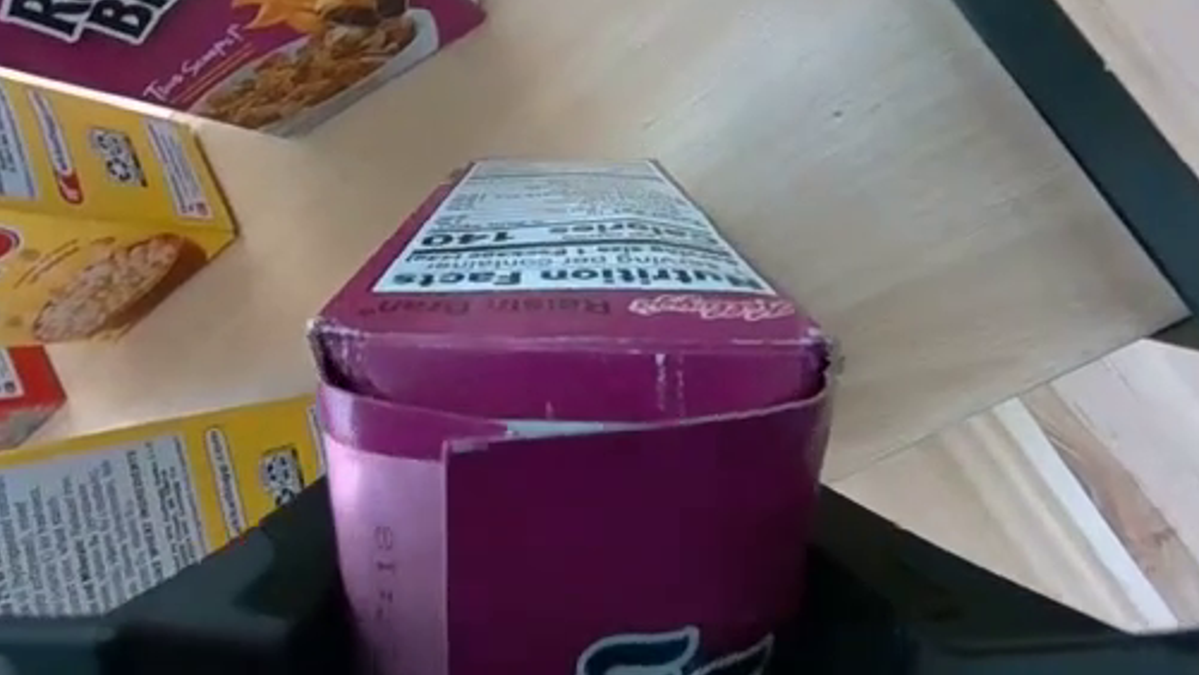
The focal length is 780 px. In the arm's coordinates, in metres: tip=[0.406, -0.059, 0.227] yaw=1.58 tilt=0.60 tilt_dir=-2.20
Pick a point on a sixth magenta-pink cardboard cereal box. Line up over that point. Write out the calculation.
Sixth magenta-pink cardboard cereal box: at (575, 458)
Where the gripper would land: (709, 411)
Gap right in the image: about 0.023 m (measured in the arm's xy plane; from this camera angle, the point appears left of the landing spot)
Gap up in the image: about 0.011 m (measured in the arm's xy plane; from this camera angle, the point appears below the landing spot)
Image right, in the arm's axes = (cos(yaw), sin(yaw)) = (cos(1.58), sin(1.58)) = (-0.009, 1.000)
Image up, in the arm's axes = (-sin(yaw), cos(yaw)) = (-1.000, -0.009)
Move = gap right * image right + gap up * image up = 0.023 * (-0.009, 1.000) + 0.011 * (-1.000, -0.009) = (-0.011, 0.023) m
Target = tip + move = (0.406, -0.059) + (-0.011, 0.023) = (0.395, -0.036) m
Distance to move = sqrt((-0.011)^2 + 0.023^2) = 0.025 m
Lined up to begin with (within 0.02 m)? 0.025 >= 0.02, so no
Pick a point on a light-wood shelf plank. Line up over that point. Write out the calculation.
Light-wood shelf plank: at (774, 159)
Where the gripper would land: (709, 411)
Gap right in the image: about 0.015 m
Gap up in the image: about 0.058 m
Image right, in the arm's axes = (cos(yaw), sin(yaw)) = (cos(1.58), sin(1.58)) = (-0.009, 1.000)
Image up, in the arm's axes = (-sin(yaw), cos(yaw)) = (-1.000, -0.009)
Move = gap right * image right + gap up * image up = 0.015 * (-0.009, 1.000) + 0.058 * (-1.000, -0.009) = (-0.058, 0.014) m
Target = tip + move = (0.406, -0.059) + (-0.058, 0.014) = (0.348, -0.045) m
Distance to move = sqrt((-0.058)^2 + 0.014^2) = 0.060 m
Lined up to begin with (within 0.02 m)? 0.060 >= 0.02, so no
